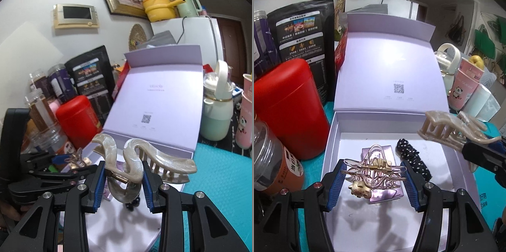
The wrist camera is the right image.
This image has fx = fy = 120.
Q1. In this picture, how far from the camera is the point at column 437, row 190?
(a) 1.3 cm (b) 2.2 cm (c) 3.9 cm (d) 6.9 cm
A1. (d) 6.9 cm

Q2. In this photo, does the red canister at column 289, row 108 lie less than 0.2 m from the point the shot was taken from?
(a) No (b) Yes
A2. (b) Yes

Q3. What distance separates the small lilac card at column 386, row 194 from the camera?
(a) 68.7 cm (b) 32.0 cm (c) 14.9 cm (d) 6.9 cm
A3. (c) 14.9 cm

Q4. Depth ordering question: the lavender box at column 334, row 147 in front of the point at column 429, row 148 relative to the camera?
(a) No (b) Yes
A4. (b) Yes

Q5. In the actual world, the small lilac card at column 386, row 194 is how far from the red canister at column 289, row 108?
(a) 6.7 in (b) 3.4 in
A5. (a) 6.7 in

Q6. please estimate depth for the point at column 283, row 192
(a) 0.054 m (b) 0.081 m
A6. (a) 0.054 m

